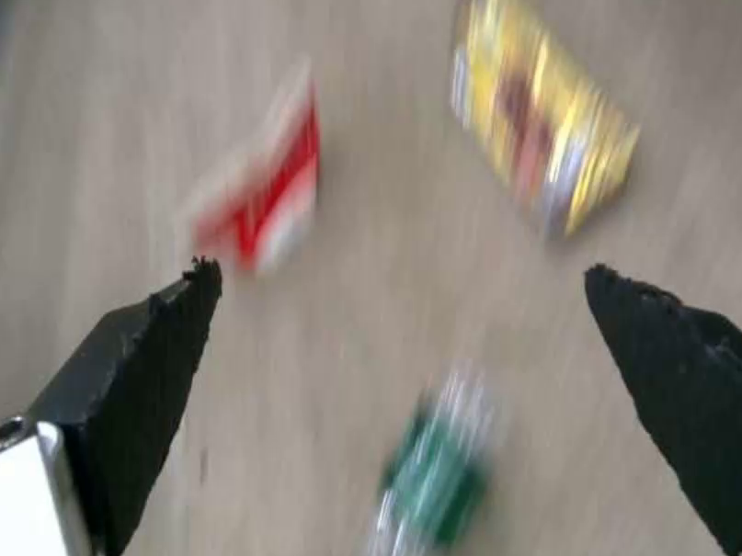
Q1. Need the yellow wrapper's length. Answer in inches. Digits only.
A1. 7.6

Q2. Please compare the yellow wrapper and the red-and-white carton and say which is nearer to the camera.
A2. yellow wrapper

